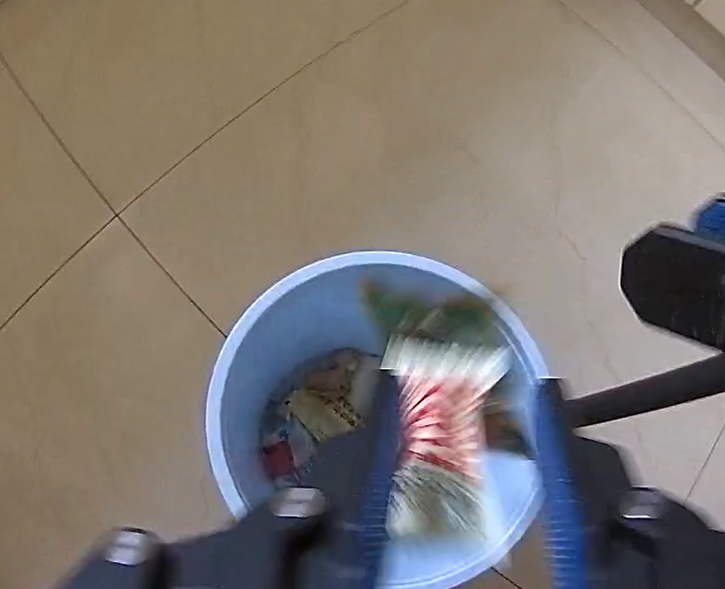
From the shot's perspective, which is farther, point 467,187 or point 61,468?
point 467,187

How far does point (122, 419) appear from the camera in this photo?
0.648 metres

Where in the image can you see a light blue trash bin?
[239, 386]

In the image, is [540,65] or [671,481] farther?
[540,65]

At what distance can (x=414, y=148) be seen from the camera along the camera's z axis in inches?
32.43

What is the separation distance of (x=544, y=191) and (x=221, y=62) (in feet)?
1.643

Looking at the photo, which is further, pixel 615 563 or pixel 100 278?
pixel 100 278

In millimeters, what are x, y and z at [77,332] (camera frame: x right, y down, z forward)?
(-338, 48, 667)

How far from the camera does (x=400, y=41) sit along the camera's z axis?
88.1cm

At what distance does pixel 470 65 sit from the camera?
887 millimetres

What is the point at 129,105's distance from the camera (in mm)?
770

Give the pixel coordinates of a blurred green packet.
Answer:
(430, 311)

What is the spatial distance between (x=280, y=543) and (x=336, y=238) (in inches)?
27.42

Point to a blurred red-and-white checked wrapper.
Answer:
[439,423]

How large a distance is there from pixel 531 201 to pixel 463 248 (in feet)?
0.430

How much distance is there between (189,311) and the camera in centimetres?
70.0

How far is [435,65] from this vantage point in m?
0.877

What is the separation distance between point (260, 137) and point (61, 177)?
0.276 m

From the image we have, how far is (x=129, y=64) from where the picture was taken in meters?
0.790

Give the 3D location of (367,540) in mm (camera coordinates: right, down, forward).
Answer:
(0, 33, 77)
